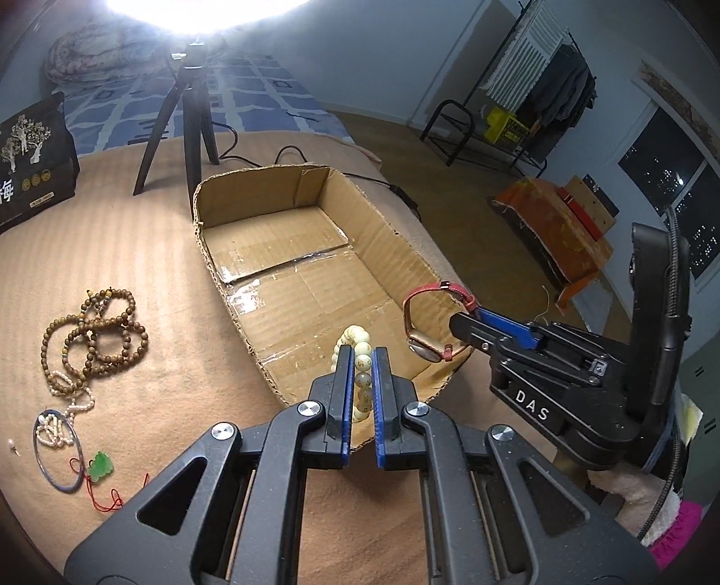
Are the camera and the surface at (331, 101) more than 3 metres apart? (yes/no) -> No.
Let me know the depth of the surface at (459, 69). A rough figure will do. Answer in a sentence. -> The image puts the surface at (459, 69) at a depth of 1.5 metres.
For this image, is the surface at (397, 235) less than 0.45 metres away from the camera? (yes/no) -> Yes.
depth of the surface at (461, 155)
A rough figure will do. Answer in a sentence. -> The depth of the surface at (461, 155) is 1.8 metres.
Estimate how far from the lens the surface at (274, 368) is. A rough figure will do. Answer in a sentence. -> The surface at (274, 368) has a depth from the camera of 0.2 metres.
